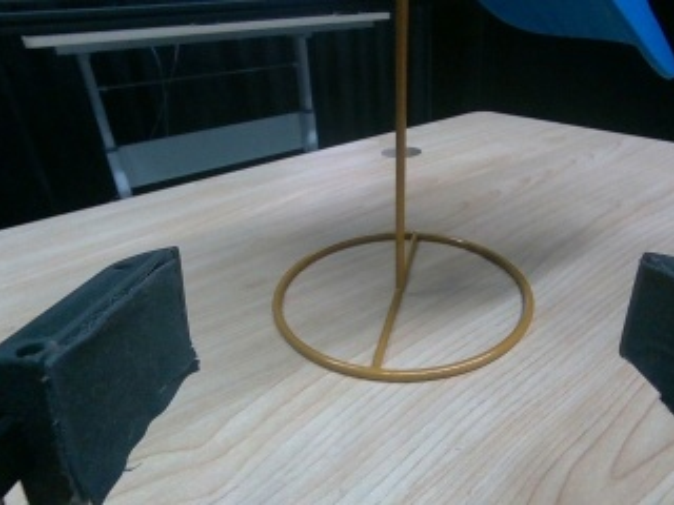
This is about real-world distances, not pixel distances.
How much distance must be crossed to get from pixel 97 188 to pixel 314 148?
87.8 cm

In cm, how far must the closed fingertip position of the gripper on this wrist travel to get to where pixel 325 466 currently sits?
11.1

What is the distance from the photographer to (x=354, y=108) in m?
2.56

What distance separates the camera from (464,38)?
1.51m

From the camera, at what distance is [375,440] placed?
0.20m

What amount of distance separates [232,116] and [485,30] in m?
1.10

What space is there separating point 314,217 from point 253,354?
7.18 inches

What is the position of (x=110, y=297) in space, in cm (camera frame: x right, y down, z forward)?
(-3.5, 0.7, 7.2)

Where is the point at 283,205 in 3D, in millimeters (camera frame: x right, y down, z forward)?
(-51, -46, 445)

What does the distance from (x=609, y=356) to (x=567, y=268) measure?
0.297ft

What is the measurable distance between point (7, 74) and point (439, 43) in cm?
129.4

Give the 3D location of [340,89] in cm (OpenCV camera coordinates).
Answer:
(2.0, -88.0, 246.6)

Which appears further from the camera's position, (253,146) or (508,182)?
(253,146)

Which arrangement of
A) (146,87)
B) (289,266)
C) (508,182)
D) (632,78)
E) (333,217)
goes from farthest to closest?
(146,87)
(632,78)
(508,182)
(333,217)
(289,266)

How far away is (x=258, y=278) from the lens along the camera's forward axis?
0.33 metres

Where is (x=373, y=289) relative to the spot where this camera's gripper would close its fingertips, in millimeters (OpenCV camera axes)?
(9, 17, 187)

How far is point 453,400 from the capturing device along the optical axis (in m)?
0.21

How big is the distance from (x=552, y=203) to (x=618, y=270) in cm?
12.0

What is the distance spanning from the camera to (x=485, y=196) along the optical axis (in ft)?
1.40

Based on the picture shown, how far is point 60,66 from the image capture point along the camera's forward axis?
5.350 ft

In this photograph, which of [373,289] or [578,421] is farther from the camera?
[373,289]

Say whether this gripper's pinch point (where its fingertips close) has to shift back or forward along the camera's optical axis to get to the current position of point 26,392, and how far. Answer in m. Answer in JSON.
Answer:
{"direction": "back", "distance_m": 0.055}

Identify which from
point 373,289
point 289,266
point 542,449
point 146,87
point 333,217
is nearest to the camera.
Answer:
point 542,449

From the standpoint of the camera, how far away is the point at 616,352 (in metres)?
0.23

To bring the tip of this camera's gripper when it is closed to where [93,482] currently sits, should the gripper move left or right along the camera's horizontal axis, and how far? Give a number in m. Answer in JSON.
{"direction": "left", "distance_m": 0.049}

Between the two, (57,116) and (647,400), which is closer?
(647,400)

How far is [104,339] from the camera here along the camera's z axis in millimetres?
67
